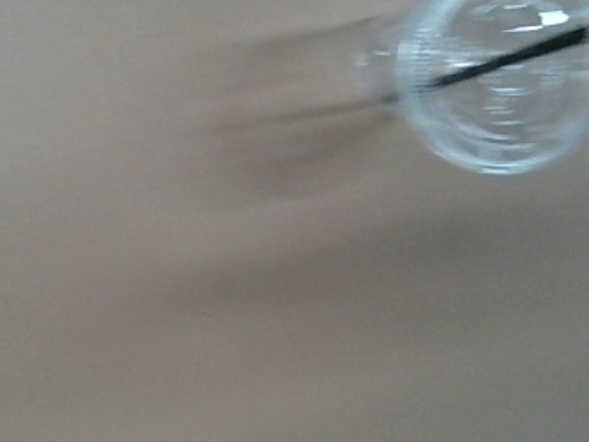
Prompt: From the camera, how far is point (200, 257) (cm)? Just the number.
Response: 45.4

Prompt: Would you say point (395, 352) sits under 60 centimeters away from the camera? Write 1 for yes and 0 for no.
Response: 1

Prompt: Let me know how far beyond point (25, 195) point (386, 361) sits along the viewing direction. Use cm. Just the number.
Response: 7.7

Prompt: Quick one: depth of point (418, 342) (cm)? Just the number.
Response: 50.0

Prompt: Roughly how far is point (25, 195) from point (161, 220) in the actual scene (cm)? Just the number.
Response: 8.9

Prompt: Tell me the distance from the viewpoint to point (161, 220). Use cm. Just the number.
Response: 44.3

Prompt: What is the depth value of point (211, 313) (cm)? Just the number.
Response: 46.4

